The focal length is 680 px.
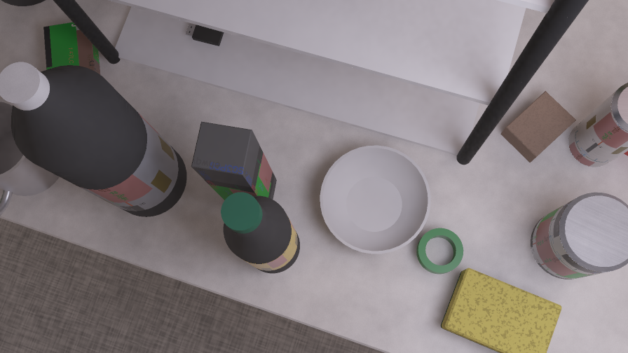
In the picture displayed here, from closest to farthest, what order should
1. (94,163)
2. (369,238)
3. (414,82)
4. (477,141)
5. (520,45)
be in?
(94,163)
(414,82)
(477,141)
(369,238)
(520,45)

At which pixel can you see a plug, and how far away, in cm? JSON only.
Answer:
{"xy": [205, 34], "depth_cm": 78.9}

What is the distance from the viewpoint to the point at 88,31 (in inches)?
28.17

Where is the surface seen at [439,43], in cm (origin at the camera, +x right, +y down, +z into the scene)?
(10.9, -11.6, 59.3)

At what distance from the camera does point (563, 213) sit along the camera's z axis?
2.073ft

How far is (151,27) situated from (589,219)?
52.5cm

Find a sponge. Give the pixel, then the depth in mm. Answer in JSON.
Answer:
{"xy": [500, 315], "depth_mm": 683}

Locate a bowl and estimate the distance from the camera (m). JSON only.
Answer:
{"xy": [375, 199], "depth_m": 0.748}

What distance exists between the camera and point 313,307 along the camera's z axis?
0.73 meters

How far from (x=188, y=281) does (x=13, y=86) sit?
1.100 feet

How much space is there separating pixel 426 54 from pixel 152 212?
1.133 ft

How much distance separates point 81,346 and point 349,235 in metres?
0.99

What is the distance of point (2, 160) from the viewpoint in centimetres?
77.9

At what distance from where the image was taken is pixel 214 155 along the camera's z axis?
22.15 inches

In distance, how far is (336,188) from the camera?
0.74 meters

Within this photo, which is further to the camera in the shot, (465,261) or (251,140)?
(465,261)

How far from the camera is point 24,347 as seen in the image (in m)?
1.50

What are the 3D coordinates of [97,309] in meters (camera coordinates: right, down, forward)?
(-0.481, 0.296, 1.507)

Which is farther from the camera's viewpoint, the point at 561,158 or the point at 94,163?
the point at 561,158

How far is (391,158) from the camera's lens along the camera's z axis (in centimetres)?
73.7
